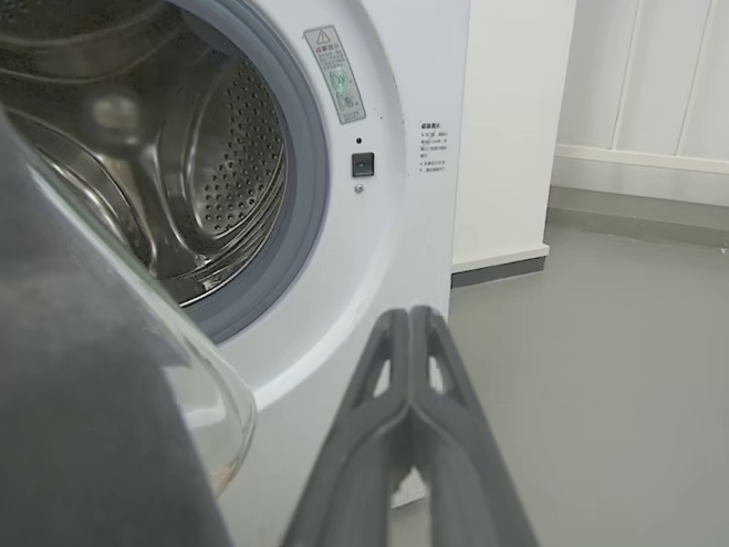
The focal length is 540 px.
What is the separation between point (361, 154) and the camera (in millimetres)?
514

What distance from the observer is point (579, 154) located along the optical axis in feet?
5.865

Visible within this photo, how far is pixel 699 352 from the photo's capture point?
1.043 metres

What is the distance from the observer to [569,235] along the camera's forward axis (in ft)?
5.350

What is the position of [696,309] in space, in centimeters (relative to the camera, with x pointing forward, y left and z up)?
(120.2, -78.1, -8.4)

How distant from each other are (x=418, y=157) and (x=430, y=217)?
64 millimetres

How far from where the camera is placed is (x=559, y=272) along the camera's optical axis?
1399 millimetres

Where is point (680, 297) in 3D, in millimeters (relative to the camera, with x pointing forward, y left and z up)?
(1254, -773, -57)

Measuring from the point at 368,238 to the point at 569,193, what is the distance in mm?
1497

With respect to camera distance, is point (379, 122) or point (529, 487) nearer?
point (379, 122)

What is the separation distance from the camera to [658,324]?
114.3 centimetres

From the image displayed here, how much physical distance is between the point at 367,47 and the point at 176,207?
0.723 ft

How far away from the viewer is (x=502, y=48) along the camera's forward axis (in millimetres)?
1164

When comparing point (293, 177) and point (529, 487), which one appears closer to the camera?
point (293, 177)

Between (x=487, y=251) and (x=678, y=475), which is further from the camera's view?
(x=487, y=251)

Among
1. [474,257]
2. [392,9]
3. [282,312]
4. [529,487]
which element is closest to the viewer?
[392,9]

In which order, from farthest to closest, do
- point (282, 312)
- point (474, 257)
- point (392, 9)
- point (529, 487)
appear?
point (474, 257) → point (529, 487) → point (282, 312) → point (392, 9)

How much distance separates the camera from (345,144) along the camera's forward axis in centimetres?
50.5

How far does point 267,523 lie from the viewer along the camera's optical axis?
63.2 centimetres

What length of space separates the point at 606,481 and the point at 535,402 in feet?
0.643

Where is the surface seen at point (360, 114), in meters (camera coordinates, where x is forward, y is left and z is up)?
(0.498, 0.003, 0.143)

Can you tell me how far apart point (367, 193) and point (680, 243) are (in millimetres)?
1383

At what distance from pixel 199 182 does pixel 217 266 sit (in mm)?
79
